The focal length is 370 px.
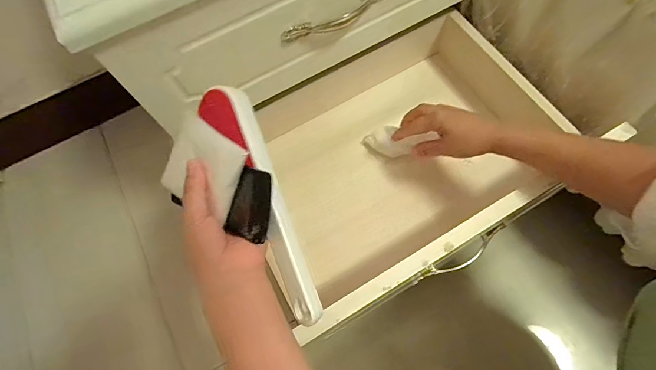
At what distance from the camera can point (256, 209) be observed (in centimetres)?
36.2

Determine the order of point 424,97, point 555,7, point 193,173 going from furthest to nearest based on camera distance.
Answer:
point 424,97 > point 555,7 > point 193,173

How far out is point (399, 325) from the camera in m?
0.643

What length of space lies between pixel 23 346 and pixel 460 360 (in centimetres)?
71.4

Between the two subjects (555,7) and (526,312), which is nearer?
(555,7)

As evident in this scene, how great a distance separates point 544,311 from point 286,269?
1.562 ft

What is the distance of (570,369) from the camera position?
0.551 meters

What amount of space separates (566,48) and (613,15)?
2.48 inches

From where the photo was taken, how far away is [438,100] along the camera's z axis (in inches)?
23.26

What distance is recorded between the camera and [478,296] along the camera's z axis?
2.059 ft

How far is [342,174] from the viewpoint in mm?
547

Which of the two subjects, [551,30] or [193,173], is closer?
[193,173]

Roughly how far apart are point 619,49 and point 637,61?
0.076 ft

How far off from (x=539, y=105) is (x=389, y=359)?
0.465 meters

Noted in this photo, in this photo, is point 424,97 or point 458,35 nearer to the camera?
point 458,35

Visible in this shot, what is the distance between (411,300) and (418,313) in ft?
0.081

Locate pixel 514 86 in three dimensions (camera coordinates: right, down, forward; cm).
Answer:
(25.3, -13.4, 48.5)

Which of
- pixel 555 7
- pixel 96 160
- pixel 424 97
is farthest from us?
pixel 96 160

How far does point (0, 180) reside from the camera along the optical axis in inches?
29.36

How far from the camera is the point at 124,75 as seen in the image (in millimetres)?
345

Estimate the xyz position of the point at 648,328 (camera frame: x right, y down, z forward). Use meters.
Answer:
(0.295, 0.133, 0.325)

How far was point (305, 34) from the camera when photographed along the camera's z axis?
40.0 cm

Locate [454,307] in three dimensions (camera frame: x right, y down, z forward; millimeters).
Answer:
(223, 215, 635)
